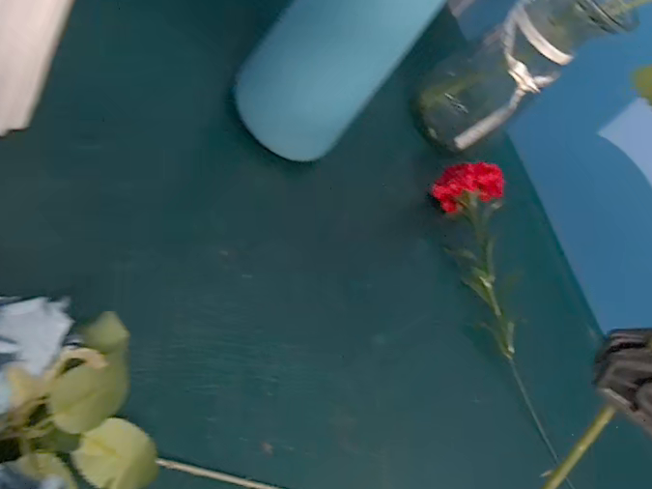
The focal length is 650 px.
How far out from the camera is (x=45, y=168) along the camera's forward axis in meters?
0.435

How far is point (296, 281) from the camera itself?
1.671 feet

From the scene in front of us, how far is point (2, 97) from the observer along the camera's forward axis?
39.4 cm

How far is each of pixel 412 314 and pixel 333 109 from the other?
179 millimetres

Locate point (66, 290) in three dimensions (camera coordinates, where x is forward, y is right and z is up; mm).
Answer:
(413, -159, -27)

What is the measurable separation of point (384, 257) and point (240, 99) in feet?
0.576

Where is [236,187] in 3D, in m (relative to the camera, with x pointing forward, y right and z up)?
(0.512, -0.068, 0.040)

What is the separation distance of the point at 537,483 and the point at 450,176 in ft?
0.896

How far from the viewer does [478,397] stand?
569mm

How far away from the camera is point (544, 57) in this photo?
579mm

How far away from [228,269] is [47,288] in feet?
0.401

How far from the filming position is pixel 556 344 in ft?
2.160

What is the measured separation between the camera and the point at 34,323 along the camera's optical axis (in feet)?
1.000

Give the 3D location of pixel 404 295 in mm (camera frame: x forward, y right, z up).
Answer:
(568, 71, -43)

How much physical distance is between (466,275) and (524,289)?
0.286 feet

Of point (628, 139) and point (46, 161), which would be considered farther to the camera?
point (628, 139)

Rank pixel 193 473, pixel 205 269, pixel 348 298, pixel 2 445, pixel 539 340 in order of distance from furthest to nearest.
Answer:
pixel 539 340 > pixel 348 298 > pixel 205 269 > pixel 193 473 > pixel 2 445

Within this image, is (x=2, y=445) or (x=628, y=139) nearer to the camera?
(x=2, y=445)

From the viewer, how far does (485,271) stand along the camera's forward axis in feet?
2.071

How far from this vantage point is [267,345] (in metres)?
0.473

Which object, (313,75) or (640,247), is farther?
(640,247)

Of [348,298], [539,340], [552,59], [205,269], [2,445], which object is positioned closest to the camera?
[2,445]

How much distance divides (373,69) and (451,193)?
0.586 feet
